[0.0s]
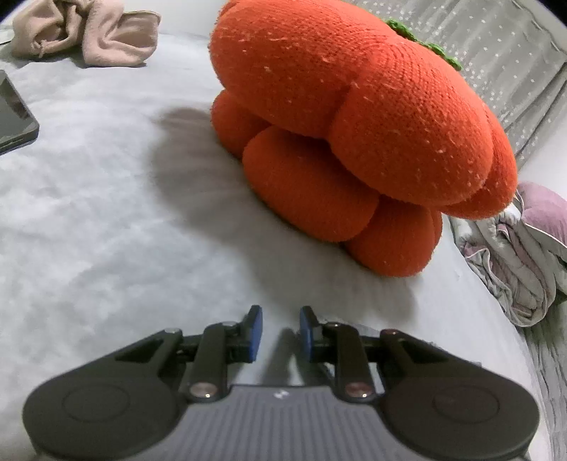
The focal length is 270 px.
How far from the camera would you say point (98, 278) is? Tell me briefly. That's 11.3 centimeters.
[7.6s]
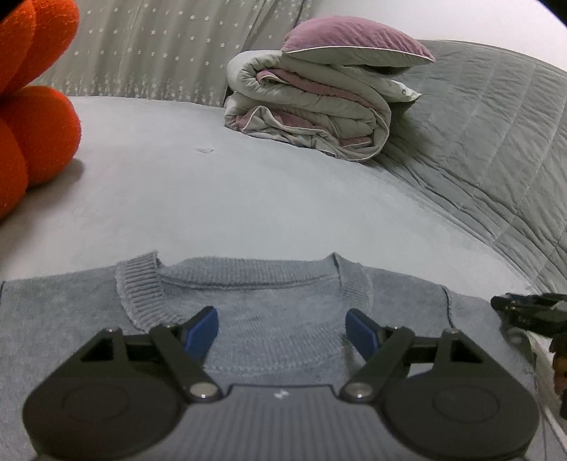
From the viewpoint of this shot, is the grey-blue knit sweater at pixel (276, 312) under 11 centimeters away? no
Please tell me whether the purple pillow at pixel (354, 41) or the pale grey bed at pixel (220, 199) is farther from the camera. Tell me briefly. It would be the purple pillow.
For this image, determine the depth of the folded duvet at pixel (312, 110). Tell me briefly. The depth is 64.0 centimeters.
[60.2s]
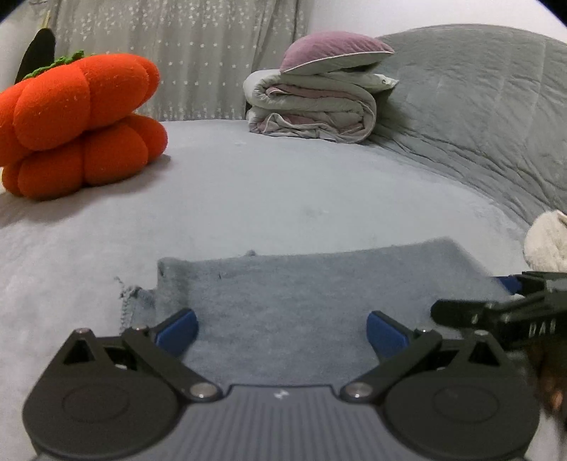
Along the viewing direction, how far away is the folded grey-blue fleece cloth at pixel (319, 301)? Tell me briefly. 17.6 centimeters, roughly.
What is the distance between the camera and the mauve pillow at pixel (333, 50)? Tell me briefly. Close to 67.1 centimeters.
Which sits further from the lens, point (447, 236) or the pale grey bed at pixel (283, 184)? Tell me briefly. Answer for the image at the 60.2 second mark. My answer is the pale grey bed at pixel (283, 184).
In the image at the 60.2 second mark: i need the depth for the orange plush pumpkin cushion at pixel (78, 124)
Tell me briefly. I'd say 25.7 centimeters.
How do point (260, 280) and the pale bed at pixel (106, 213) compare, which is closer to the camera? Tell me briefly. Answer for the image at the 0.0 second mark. I'd say the pale bed at pixel (106, 213).
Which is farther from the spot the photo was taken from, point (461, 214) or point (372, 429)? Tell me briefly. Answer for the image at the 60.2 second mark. I'd go with point (461, 214).
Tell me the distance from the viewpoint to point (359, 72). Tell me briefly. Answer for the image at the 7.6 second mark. It's 59.0 centimeters away.
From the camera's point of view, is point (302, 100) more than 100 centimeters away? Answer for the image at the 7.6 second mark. no
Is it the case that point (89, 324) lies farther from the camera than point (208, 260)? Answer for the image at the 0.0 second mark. no
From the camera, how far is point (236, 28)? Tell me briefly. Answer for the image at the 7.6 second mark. The depth is 145.3 centimeters.
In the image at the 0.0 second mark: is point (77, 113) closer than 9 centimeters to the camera no
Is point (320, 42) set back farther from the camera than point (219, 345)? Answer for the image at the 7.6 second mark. yes
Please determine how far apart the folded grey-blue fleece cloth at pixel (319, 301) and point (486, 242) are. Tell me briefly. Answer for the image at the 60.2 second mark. Roughly 33.0 centimeters in a straight line.
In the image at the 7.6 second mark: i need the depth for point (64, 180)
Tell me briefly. 20.7 centimeters or so.
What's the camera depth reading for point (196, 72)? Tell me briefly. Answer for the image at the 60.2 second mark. Approximately 168.5 centimeters.
